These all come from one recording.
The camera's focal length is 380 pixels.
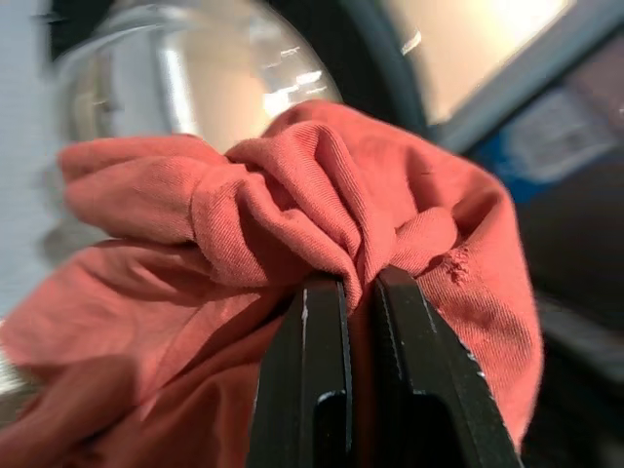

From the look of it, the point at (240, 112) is 30.2 centimetres from the camera.
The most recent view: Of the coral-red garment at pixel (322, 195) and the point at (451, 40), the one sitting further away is the point at (451, 40).
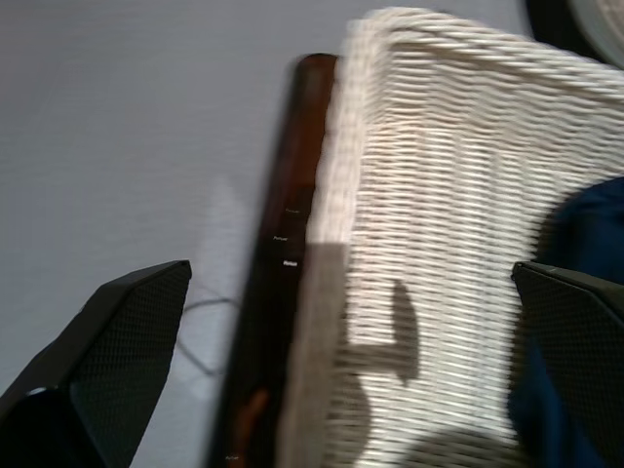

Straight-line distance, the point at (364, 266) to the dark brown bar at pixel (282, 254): 4.8 centimetres.
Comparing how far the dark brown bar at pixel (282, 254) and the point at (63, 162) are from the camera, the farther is the point at (63, 162).
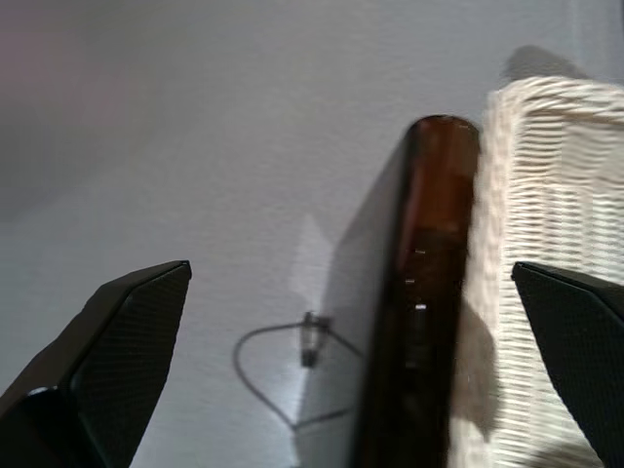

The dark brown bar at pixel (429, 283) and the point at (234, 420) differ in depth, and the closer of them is the dark brown bar at pixel (429, 283).
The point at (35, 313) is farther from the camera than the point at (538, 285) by 52.7 centimetres.
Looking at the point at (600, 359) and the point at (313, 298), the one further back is the point at (313, 298).
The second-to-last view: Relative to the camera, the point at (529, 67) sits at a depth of 20.7 centimetres.
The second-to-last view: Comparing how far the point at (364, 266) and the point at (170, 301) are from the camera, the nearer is the point at (170, 301).
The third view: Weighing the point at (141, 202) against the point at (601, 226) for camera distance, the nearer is the point at (601, 226).
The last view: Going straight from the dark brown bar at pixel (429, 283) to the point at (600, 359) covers 14.2 centimetres.
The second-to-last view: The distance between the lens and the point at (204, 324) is 54.8 centimetres.
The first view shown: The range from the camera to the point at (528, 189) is 28.0 centimetres.
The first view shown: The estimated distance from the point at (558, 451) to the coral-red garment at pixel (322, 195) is 29.1 centimetres.
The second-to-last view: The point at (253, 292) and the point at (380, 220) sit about 8.4 centimetres from each other.
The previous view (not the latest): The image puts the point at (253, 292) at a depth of 20.0 centimetres.
